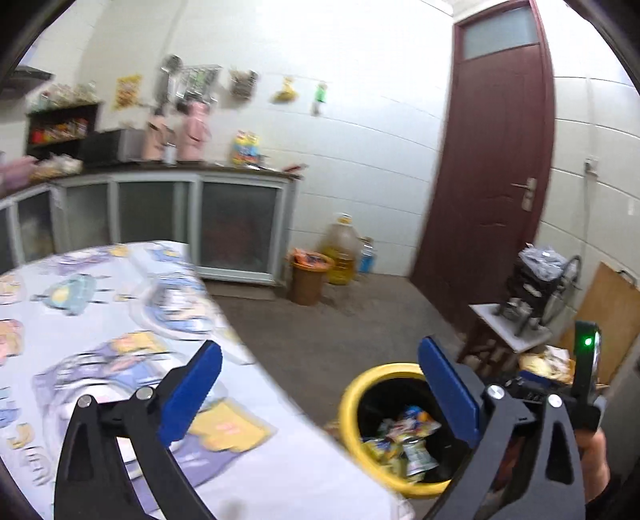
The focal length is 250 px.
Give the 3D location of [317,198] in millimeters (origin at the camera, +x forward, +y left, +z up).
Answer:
(1784, 20, 554)

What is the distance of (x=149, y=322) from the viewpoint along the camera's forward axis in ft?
1.080

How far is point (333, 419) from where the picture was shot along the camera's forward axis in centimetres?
78.9

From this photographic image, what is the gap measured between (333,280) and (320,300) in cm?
27.8

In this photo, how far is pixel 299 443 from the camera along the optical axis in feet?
0.729

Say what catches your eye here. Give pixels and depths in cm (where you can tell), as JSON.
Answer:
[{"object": "bin", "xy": [352, 399], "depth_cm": 34.8}, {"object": "tablecloth", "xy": [120, 339], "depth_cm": 27.6}, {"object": "tabletop", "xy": [80, 320]}]

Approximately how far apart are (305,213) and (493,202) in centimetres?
133.0

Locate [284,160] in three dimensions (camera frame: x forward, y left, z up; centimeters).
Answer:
(162.2, 26.0, 80.3)

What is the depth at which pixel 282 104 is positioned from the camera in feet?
4.719

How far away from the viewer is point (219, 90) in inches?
51.15

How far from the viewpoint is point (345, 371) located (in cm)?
103.9

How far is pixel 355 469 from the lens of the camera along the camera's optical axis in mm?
208

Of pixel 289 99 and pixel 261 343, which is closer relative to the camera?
pixel 261 343

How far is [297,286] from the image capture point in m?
1.446

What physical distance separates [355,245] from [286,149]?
86.7cm

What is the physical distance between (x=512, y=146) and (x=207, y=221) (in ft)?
5.963

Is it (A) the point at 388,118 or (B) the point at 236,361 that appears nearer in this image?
(B) the point at 236,361

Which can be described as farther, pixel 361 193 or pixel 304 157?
pixel 361 193
